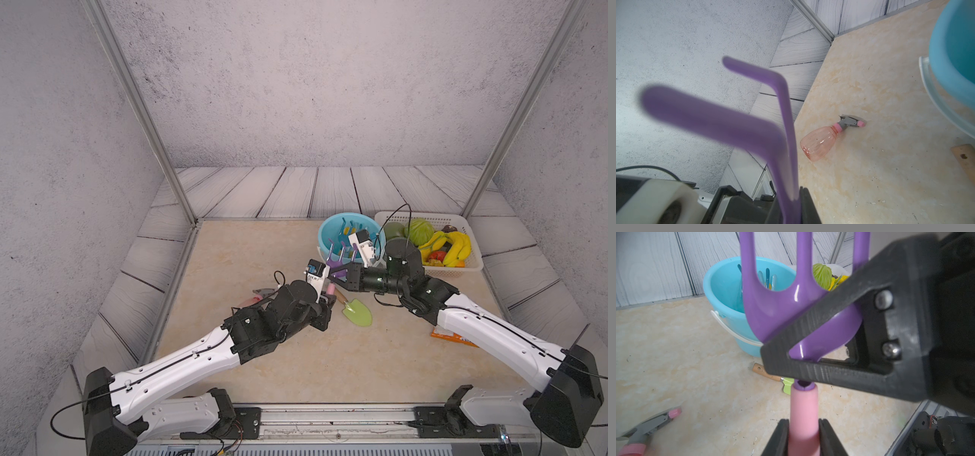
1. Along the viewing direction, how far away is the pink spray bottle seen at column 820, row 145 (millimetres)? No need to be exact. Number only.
388
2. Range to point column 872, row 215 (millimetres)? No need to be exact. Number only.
275
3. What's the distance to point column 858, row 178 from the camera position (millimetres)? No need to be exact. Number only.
324
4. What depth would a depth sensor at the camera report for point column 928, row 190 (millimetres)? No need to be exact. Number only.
225
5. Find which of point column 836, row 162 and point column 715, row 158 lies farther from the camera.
point column 715, row 158
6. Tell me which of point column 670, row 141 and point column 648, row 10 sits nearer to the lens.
point column 648, row 10
